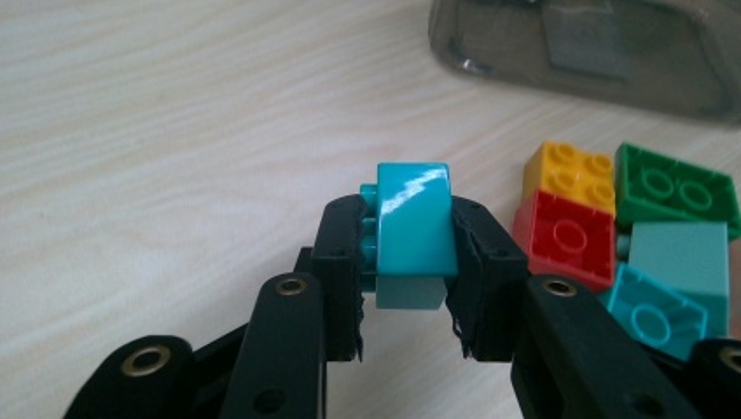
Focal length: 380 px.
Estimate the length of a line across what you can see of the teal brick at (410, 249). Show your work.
Actual size ≈ 4.0 cm
Edge pixels: (405, 163), (414, 308)
Size in the image = √((414 - 405)² + (308 - 163)²) = 145 px
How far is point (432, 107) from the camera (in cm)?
19.8
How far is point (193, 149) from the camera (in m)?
0.17
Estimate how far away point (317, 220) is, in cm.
15.9
